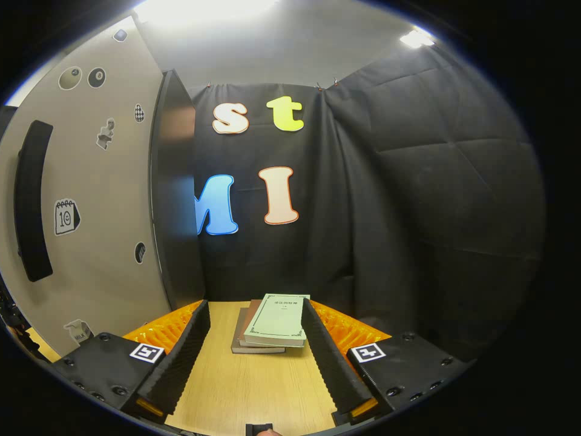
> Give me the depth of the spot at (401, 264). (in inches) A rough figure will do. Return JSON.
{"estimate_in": 26}
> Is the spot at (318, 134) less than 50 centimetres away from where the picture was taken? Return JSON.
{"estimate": false}
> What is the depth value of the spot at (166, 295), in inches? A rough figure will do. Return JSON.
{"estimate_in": 14}
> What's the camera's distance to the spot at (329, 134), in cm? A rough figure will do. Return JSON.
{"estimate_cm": 91}
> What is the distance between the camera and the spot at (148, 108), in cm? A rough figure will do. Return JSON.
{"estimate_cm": 27}
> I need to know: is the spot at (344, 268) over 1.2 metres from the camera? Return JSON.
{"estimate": false}
